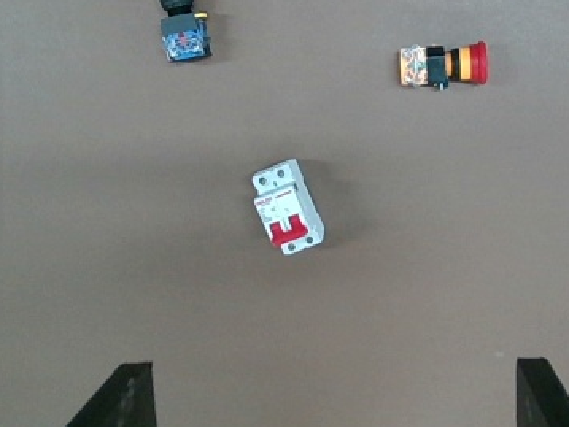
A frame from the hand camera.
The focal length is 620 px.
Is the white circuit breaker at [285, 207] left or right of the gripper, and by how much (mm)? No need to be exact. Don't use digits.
Sixty-two millimetres to the left
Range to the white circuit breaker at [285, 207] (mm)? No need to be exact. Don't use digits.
Five hundred eighteen millimetres
